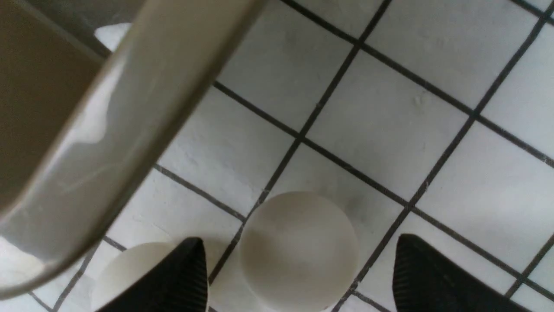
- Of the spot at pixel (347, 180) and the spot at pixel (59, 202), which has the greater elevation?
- The spot at pixel (59, 202).
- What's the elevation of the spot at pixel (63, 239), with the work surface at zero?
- 0.09 meters.
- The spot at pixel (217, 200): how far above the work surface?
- 0.00 meters.
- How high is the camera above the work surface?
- 0.15 meters.
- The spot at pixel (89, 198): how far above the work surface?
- 0.09 meters.
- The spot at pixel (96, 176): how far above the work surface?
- 0.09 meters.
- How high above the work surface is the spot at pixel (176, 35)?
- 0.09 meters.
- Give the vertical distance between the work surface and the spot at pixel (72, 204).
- 0.09 meters.
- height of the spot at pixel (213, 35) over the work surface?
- 0.09 meters.
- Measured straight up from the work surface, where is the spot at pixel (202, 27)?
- 0.09 meters.
